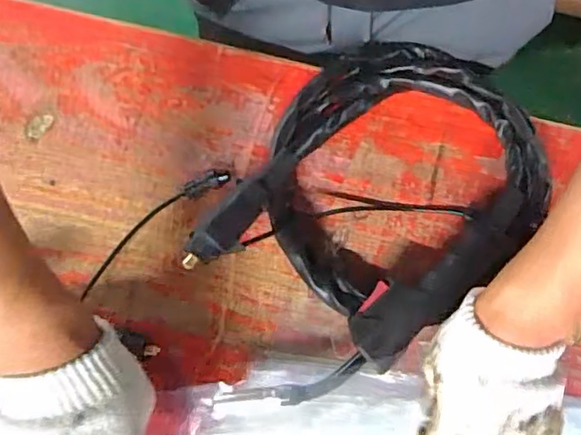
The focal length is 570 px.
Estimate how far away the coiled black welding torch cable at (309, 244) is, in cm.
50.8
